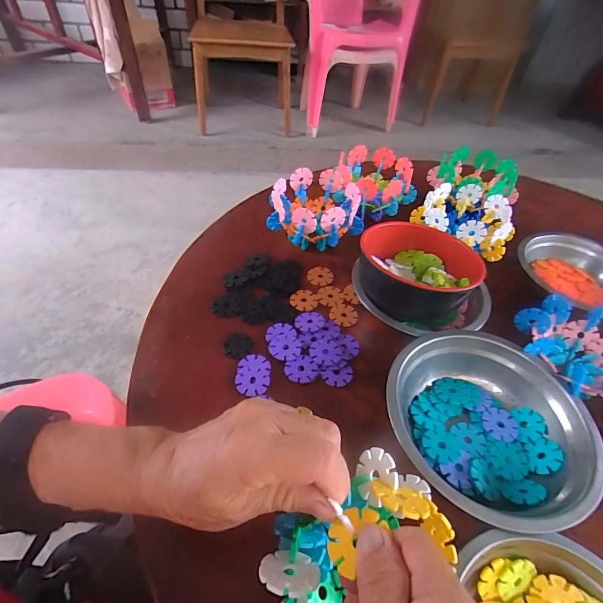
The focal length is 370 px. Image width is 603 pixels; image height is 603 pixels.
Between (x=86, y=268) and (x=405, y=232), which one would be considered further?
(x=86, y=268)

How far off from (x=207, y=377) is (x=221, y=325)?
0.06m

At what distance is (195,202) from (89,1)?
37.28 inches

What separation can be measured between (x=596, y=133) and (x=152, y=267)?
206.5 centimetres

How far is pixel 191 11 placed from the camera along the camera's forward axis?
2021 mm

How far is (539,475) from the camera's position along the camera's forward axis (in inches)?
11.96

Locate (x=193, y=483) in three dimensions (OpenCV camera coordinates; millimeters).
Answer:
(-55, 93, 189)

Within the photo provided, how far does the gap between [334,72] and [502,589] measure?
7.631 ft

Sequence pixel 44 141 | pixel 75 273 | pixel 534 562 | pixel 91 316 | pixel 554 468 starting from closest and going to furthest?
pixel 534 562
pixel 554 468
pixel 91 316
pixel 75 273
pixel 44 141

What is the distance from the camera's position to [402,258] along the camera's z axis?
0.43 m

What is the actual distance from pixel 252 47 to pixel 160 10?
98.9 centimetres

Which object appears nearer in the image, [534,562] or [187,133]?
[534,562]

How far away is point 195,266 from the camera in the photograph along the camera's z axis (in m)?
0.46

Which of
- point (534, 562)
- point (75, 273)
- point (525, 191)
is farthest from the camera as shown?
point (75, 273)

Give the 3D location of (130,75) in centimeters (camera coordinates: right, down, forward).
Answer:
(-82.5, -108.8, 178.0)

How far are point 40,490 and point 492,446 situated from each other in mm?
333

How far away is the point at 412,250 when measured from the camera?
0.43 m

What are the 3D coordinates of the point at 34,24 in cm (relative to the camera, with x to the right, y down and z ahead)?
(-139.0, -144.5, 192.5)

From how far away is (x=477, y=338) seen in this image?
0.35 meters

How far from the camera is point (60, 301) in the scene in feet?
3.50

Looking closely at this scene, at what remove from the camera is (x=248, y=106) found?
1.97m

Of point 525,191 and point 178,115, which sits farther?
point 178,115

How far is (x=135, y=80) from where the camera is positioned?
5.764 ft
